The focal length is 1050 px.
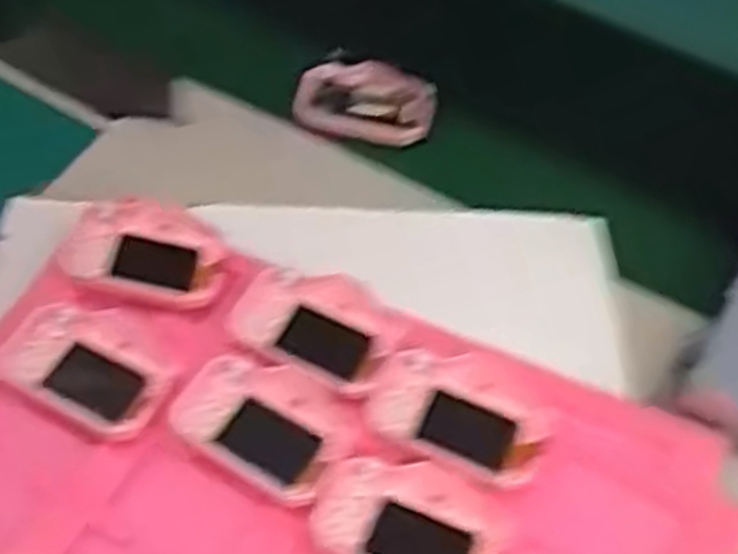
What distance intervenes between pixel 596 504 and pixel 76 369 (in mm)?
261

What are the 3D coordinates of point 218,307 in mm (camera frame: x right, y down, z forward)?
(-79, 16, 542)

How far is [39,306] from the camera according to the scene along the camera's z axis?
528 mm

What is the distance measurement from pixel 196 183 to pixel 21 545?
251 millimetres

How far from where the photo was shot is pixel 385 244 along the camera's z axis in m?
0.628

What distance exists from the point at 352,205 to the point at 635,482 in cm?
22.8

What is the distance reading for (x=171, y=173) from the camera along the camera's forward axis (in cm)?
63.9

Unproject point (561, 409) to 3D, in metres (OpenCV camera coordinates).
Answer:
(0.094, 0.066, 0.533)

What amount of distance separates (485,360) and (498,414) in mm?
29

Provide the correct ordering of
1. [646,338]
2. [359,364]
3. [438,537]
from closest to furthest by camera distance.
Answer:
1. [438,537]
2. [359,364]
3. [646,338]

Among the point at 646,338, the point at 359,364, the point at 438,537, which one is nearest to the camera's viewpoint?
the point at 438,537

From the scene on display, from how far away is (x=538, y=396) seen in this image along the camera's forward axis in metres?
0.535

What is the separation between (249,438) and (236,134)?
222 mm

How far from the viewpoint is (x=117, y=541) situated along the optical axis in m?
0.472

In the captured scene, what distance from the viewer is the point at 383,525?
1.593ft

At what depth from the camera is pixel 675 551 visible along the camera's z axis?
501 mm

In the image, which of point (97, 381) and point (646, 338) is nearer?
point (97, 381)

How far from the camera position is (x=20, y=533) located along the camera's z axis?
0.470m

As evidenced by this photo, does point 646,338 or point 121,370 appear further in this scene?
point 646,338

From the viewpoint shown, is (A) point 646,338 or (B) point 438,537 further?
(A) point 646,338

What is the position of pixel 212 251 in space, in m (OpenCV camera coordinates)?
(-0.087, -0.014, 0.573)

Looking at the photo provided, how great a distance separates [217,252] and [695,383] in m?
0.256

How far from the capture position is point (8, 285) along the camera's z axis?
0.546 metres
